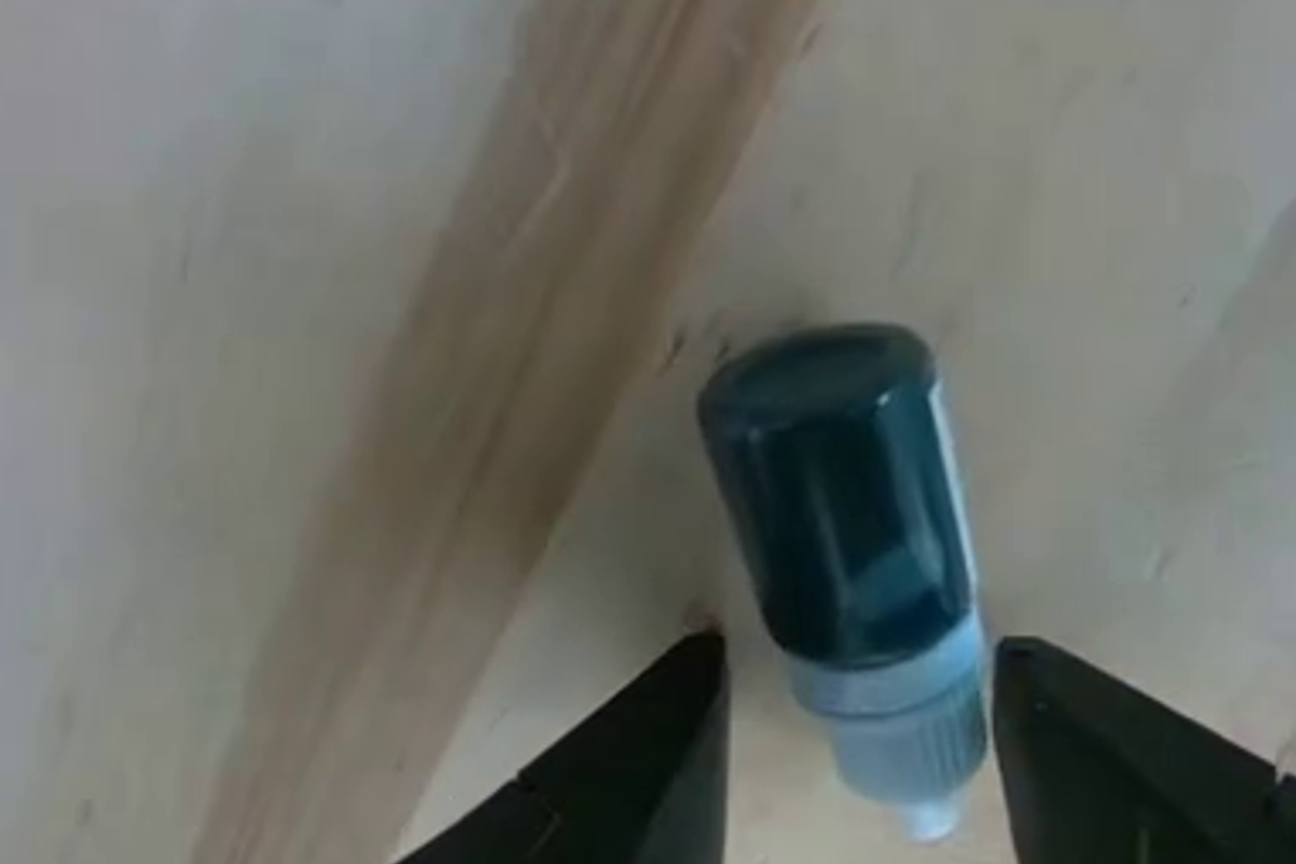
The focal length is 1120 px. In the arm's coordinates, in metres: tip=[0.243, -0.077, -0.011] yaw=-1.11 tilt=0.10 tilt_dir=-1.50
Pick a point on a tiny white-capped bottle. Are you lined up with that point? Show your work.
Tiny white-capped bottle: pixel (821, 409)
Going straight down, the gripper lands at: (887, 699)
Gap right in the image ≈ -0.009 m
Gap up in the image ≈ 0.032 m
Image right, in the arm's axes = (cos(yaw), sin(yaw)) = (cos(-1.11), sin(-1.11)) = (0.445, -0.896)
Image up, in the arm's axes = (-sin(yaw), cos(yaw)) = (0.896, 0.445)
Move = gap right * image right + gap up * image up = -0.009 * (0.445, -0.896) + 0.032 * (0.896, 0.445) = (0.025, 0.022) m
New position = tip + move = (0.243, -0.077) + (0.025, 0.022) = (0.268, -0.055) m
Distance to move = sqrt(0.025^2 + 0.022^2) = 0.033 m
Lined up (within 0.02 m)? 0.033 >= 0.02, so no
